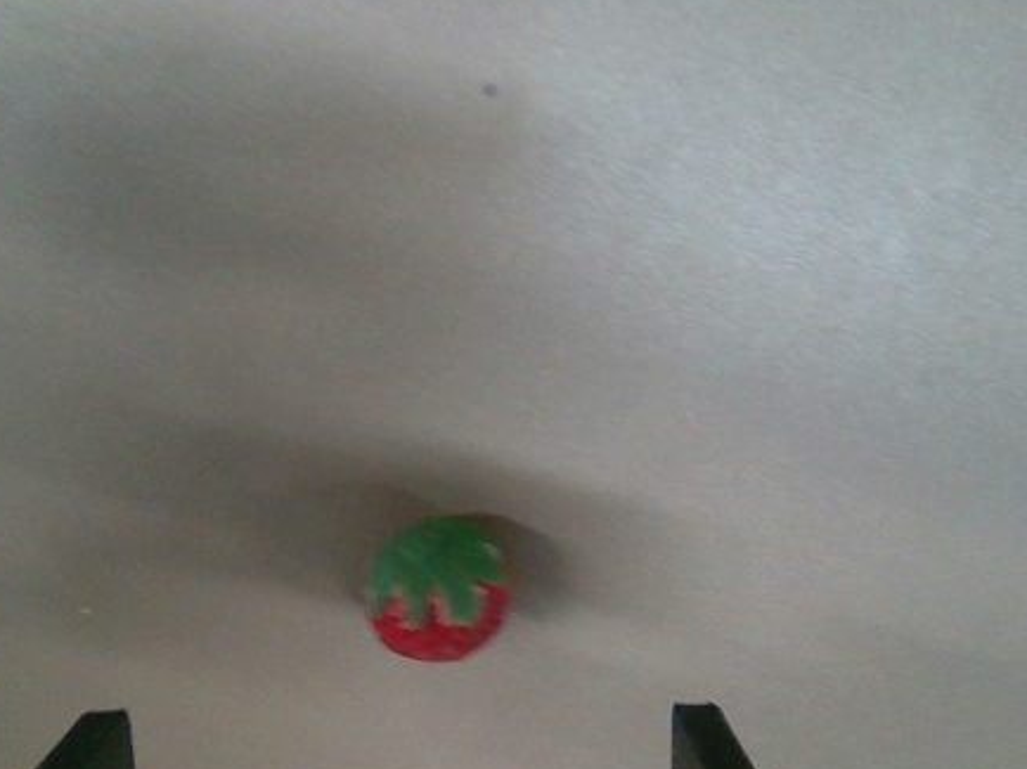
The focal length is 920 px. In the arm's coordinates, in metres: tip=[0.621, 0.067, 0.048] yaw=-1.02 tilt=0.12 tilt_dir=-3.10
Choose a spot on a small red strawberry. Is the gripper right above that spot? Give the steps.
Small red strawberry: at (441, 592)
Spot straight below the gripper: (419, 648)
Offset right in the picture ≈ 0.005 m
Offset up in the picture ≈ 0.012 m
Picture right, in the arm's axes = (cos(yaw), sin(yaw)) = (cos(-1.02), sin(-1.02)) = (0.523, -0.852)
Picture up, in the arm's axes = (-sin(yaw), cos(yaw)) = (0.852, 0.523)
Move = offset right × picture right + offset up × picture up = 0.005 × (0.523, -0.852) + 0.012 × (0.852, 0.523) = (0.013, 0.002) m
New position = tip + move = (0.621, 0.067) + (0.013, 0.002) = (0.634, 0.069) m
Distance to move = √(0.013² + 0.002²) = 0.013 m
Lined up (within 0.02 m)? 0.013 < 0.02, so yes
